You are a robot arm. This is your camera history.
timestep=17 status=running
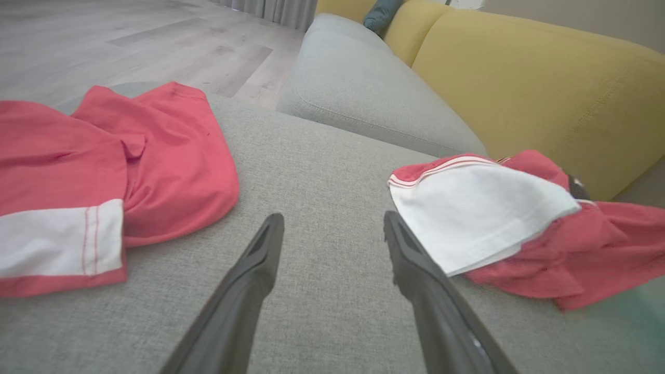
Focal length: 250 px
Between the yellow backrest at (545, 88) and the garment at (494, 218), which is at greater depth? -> the yellow backrest
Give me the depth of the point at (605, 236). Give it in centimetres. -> 20.0 cm
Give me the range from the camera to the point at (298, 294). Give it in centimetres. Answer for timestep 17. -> 16.5 cm
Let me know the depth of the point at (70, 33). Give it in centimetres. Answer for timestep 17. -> 118.8 cm
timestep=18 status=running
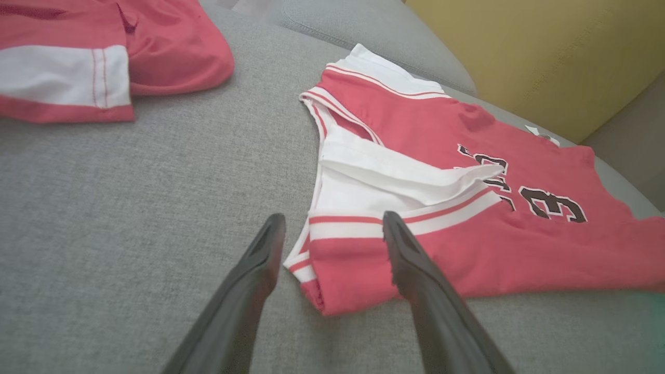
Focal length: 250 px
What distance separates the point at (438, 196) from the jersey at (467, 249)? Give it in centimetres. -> 3.9 cm
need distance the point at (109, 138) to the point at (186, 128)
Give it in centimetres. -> 4.1 cm
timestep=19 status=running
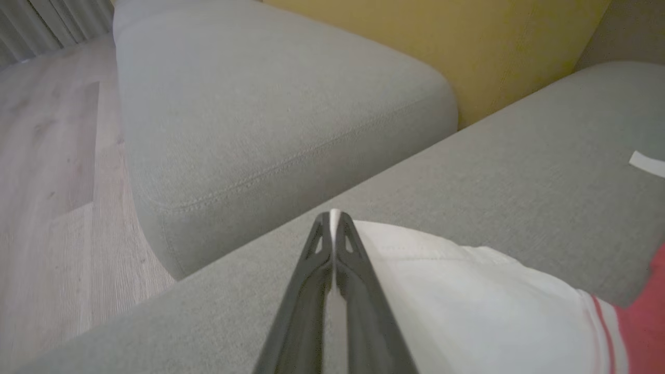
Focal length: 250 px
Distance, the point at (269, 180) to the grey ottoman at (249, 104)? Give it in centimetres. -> 13.3 cm
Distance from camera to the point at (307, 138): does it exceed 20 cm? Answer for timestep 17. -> yep
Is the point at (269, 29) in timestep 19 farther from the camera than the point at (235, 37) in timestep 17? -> nope
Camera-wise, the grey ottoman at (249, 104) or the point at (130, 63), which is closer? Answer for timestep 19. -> the grey ottoman at (249, 104)
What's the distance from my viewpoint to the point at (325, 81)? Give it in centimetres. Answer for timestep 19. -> 40.3 cm
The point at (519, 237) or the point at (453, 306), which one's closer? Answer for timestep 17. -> the point at (453, 306)
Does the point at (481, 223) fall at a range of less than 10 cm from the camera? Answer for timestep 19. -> nope
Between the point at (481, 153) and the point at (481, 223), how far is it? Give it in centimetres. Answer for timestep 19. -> 9.8 cm
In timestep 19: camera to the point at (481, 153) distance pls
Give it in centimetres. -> 25.6 cm
